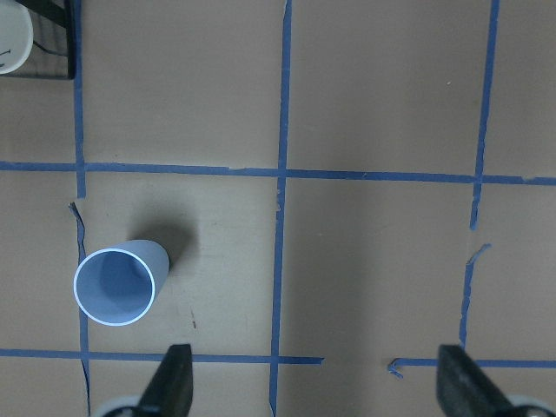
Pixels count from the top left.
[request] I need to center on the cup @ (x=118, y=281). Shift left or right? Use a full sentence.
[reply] In the photo, the cup @ (x=118, y=281) is found to the left of the gripper.
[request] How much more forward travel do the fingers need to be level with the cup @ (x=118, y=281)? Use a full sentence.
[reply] The approach depth from the fingertips to the cup @ (x=118, y=281) is about 0.298 metres.
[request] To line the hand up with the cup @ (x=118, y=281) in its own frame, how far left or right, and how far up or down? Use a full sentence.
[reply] In the gripper's frame, pointing the fingers straight at the cup @ (x=118, y=281) calls for a shift of 0.201 metres to the left and 0.060 metres down.
